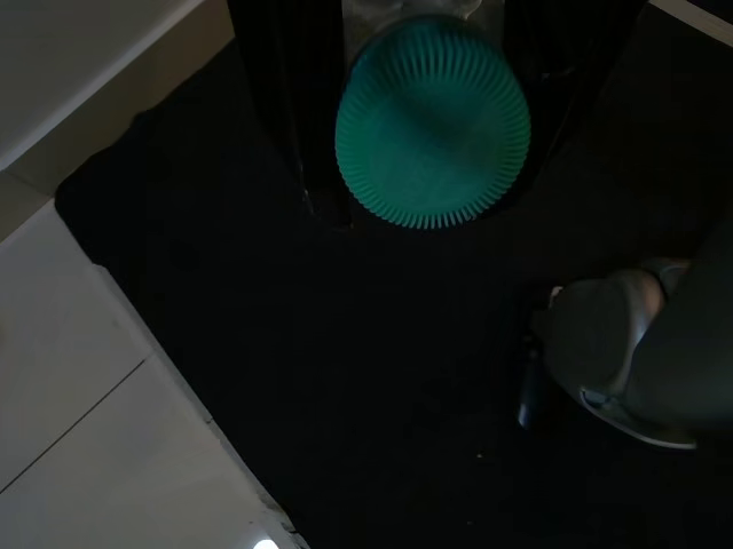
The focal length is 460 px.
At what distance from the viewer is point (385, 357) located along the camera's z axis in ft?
1.83

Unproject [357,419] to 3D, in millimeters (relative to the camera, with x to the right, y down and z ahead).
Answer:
(-10, 166, 549)

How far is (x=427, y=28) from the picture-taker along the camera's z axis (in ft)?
0.21

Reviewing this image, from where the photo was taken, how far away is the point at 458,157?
7.2 cm

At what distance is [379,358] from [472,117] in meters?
0.51

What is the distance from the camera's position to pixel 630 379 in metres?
0.25

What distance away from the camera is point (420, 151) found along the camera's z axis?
0.07 metres

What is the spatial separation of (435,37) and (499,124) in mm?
16

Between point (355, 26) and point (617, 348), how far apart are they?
249 mm

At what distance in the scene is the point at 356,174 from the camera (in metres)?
0.07

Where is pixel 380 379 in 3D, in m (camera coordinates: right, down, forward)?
(0.017, 0.118, 0.554)

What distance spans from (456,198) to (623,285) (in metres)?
0.23

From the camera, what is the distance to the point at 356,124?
2.72 inches

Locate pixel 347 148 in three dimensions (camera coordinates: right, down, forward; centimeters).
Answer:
(-0.3, -2.1, 7.1)

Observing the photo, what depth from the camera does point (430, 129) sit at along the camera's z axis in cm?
6.9

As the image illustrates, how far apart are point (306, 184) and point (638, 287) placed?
23.4 cm

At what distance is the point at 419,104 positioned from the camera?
67 millimetres
